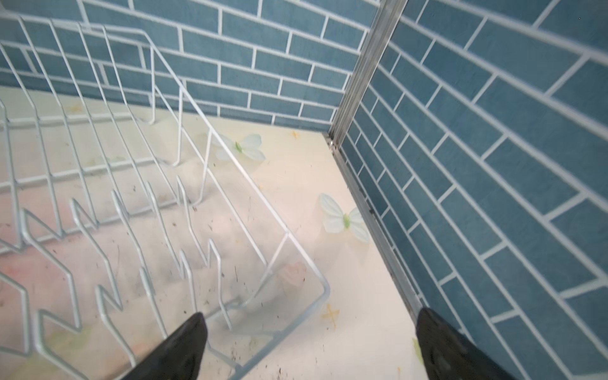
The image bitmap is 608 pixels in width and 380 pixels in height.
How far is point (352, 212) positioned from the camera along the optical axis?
0.398 metres

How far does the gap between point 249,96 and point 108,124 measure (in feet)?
0.825

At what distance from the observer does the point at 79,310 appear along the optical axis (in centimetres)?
19.6

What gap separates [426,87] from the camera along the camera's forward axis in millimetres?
359

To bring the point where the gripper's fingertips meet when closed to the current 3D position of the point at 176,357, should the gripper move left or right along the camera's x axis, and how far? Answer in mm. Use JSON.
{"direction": "left", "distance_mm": 48}

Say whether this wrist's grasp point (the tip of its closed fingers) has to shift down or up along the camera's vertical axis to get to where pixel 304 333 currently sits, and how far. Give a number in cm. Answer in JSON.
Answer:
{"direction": "down", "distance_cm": 9.4}

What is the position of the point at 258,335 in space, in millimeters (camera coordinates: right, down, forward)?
(-54, 136, 229)

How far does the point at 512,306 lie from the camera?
10.07 inches

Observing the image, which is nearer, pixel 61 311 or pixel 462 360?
pixel 462 360

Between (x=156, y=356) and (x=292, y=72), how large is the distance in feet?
1.628

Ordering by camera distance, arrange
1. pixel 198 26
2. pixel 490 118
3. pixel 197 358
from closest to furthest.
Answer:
1. pixel 197 358
2. pixel 490 118
3. pixel 198 26

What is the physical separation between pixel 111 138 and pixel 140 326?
0.913 feet

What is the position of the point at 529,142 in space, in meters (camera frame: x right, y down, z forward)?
(0.249, -0.061, 0.241)

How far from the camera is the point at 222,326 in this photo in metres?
0.224

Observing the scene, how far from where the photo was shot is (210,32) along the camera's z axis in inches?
14.78

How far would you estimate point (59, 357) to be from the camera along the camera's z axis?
17.5 cm

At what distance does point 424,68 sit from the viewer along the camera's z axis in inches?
14.32

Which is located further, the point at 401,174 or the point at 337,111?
the point at 337,111

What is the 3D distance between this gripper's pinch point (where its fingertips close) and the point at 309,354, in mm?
176

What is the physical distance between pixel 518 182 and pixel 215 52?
1.655ft

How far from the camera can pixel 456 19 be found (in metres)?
0.316

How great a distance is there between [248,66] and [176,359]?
471mm

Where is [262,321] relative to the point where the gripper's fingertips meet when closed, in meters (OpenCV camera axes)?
(-0.051, 0.077, 0.144)

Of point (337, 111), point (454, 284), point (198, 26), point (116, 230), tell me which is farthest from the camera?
point (337, 111)

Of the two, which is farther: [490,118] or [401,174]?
[401,174]

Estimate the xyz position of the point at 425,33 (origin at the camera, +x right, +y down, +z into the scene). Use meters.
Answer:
(0.197, -0.263, 0.363)

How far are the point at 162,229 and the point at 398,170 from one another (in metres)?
0.398
